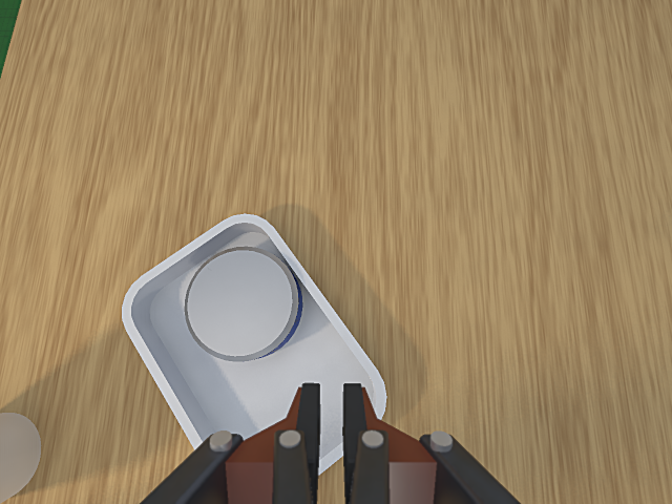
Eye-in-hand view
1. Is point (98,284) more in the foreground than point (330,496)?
No
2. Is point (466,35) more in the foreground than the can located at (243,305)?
No
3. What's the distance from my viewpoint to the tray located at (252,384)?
28.3 cm
